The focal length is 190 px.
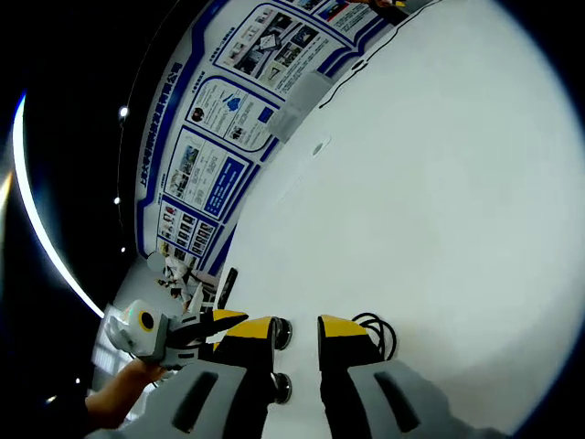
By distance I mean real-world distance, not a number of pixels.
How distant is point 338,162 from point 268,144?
77.96 inches

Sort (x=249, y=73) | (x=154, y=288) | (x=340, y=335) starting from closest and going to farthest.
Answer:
1. (x=340, y=335)
2. (x=249, y=73)
3. (x=154, y=288)

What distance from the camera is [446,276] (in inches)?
3.80

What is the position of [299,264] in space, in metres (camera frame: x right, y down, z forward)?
(0.005, 0.055, 0.278)

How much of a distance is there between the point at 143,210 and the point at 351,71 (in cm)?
351.9

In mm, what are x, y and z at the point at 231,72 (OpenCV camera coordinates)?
(-671, -1607, 1463)

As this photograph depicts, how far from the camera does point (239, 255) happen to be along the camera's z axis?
0.663 metres

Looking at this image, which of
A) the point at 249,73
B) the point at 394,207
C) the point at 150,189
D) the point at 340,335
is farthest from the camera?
the point at 150,189

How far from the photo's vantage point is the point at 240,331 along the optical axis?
0.250 feet

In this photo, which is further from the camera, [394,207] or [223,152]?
[223,152]

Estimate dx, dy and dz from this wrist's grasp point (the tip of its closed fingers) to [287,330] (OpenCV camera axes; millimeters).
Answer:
(-15, 64, 86)

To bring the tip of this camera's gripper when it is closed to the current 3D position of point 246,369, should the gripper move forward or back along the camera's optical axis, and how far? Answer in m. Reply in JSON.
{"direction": "back", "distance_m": 0.077}

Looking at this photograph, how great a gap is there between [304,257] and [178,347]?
225 mm

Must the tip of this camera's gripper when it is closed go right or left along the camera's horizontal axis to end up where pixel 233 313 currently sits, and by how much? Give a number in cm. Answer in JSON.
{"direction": "left", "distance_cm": 8.7}

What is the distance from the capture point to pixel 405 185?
166 mm

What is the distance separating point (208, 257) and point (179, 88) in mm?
2792

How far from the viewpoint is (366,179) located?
230mm

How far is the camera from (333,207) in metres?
0.271

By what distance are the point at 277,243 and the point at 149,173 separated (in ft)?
9.414

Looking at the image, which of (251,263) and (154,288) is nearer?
(251,263)

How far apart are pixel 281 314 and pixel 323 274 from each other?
92 millimetres

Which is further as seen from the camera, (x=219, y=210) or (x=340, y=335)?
(x=219, y=210)

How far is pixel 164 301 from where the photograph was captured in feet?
10.332

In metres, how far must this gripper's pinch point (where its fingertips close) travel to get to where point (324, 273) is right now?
0.097

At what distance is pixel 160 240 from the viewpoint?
302.0cm

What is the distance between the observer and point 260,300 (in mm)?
336

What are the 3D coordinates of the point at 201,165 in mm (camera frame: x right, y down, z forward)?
(-1200, -786, 2167)
